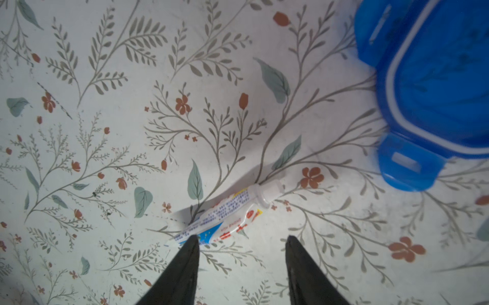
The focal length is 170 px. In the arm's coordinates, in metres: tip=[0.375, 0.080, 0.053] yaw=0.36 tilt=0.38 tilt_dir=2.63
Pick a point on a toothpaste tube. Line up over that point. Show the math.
Toothpaste tube: at (225, 213)
Where the gripper would land: (252, 221)
Offset right in the image: about -0.022 m
Offset up in the image: about -0.001 m
Image right, in the arm's axes = (cos(yaw), sin(yaw)) = (cos(0.36), sin(0.36)) = (0.936, 0.352)
Image up, in the arm's axes = (-sin(yaw), cos(yaw)) = (-0.352, 0.936)
Move = offset right * image right + offset up * image up = -0.022 * (0.936, 0.352) + (-0.001) * (-0.352, 0.936) = (-0.020, -0.009) m
New position = tip + move = (0.375, 0.080) + (-0.020, -0.009) = (0.355, 0.071) m
Length of the move = sqrt((-0.020)^2 + (-0.009)^2) = 0.022 m
Lined up already (within 0.02 m)? 0.022 >= 0.02, so no
